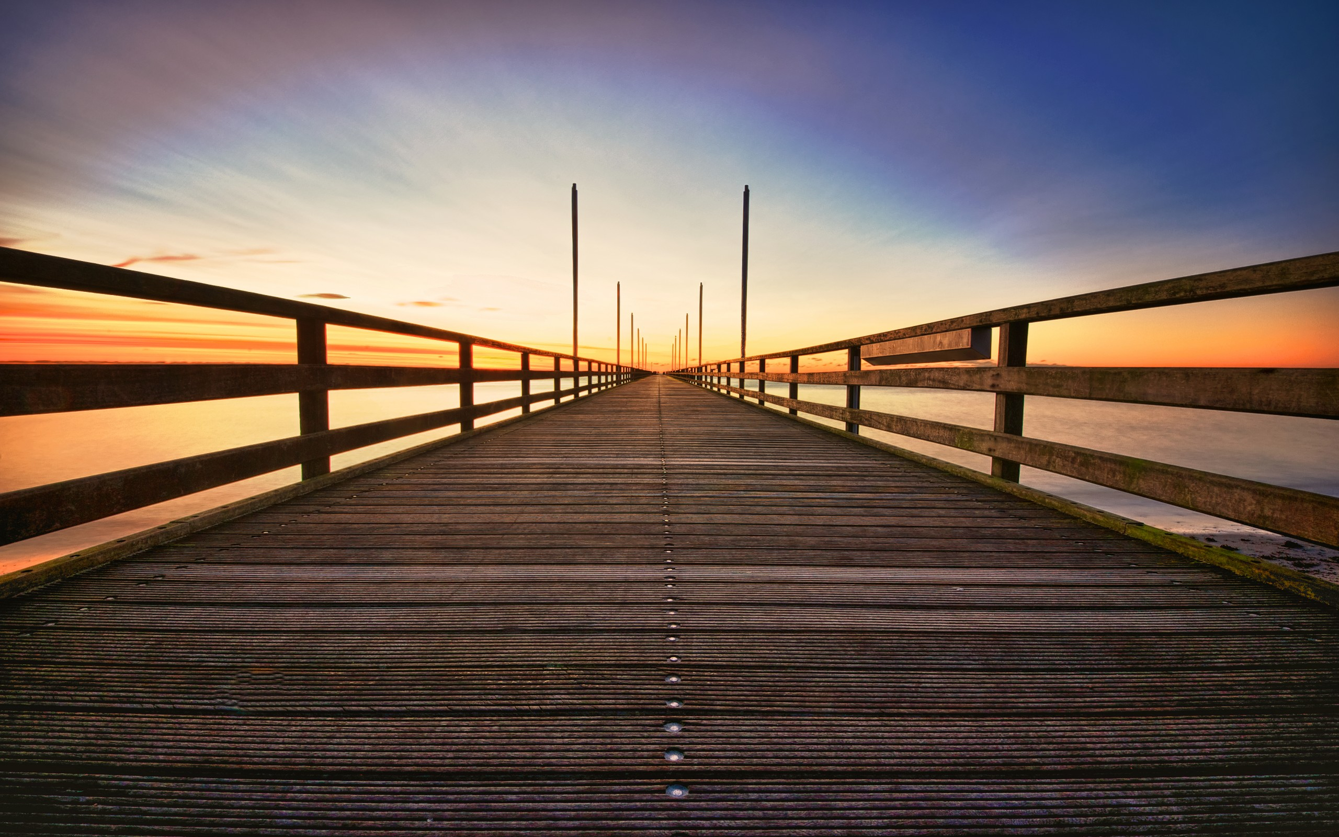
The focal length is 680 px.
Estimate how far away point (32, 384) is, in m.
2.553
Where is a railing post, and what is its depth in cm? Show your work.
Location: (1010, 399)
Opposite edges: (1005, 478), (1014, 323)
Span in the image = √((1014 − 1005)² + (478 − 323)²) = 155 px
Actual span ≈ 94.9 cm
Depth = focal length × actual span ÷ span in the image = 680 × 94.9 ÷ 155 = 416.3 cm
